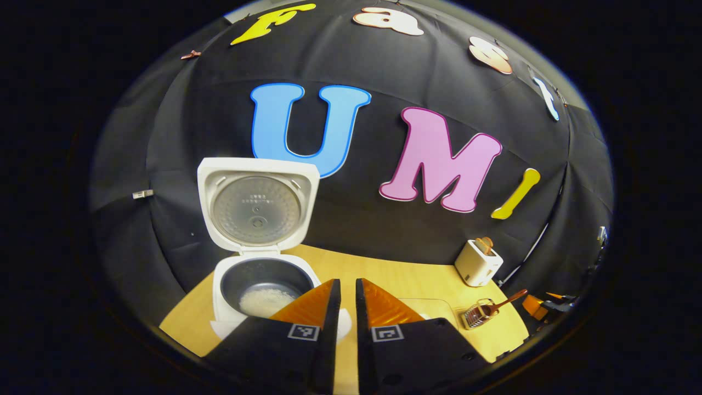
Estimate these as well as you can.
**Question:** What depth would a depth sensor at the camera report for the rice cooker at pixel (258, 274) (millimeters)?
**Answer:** 366

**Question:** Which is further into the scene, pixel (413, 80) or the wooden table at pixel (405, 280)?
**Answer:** wooden table at pixel (405, 280)

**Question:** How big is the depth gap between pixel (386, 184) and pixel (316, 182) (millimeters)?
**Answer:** 134

